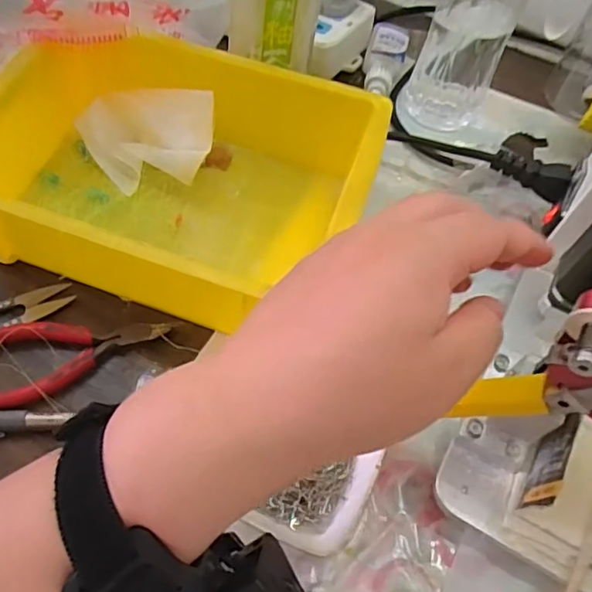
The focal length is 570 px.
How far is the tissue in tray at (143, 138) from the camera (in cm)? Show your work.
Edge pixels: (74, 127), (213, 127)
True size: about 9.9 cm
Size in pixels = 213 - 74 = 139 px
Depth = focal length * true size / size in pixels = 570 * 9.9 / 139 = 40.6 cm
